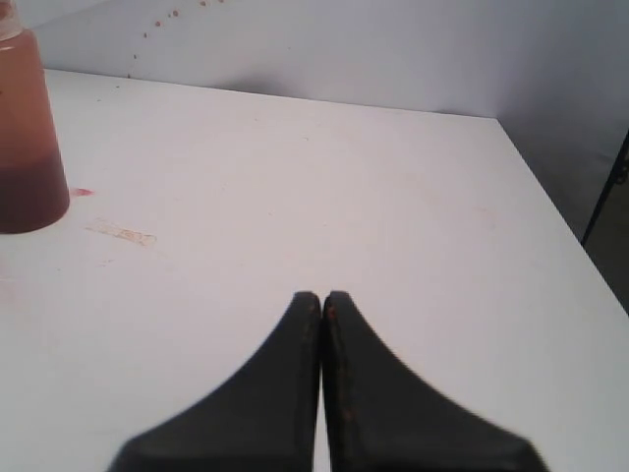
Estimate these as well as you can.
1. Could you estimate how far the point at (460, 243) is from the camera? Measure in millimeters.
450 millimeters
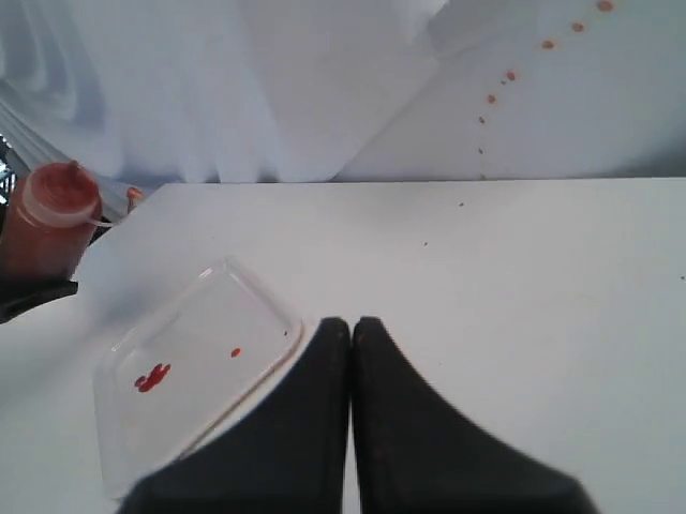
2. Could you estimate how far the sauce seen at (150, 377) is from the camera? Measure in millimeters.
532 millimeters
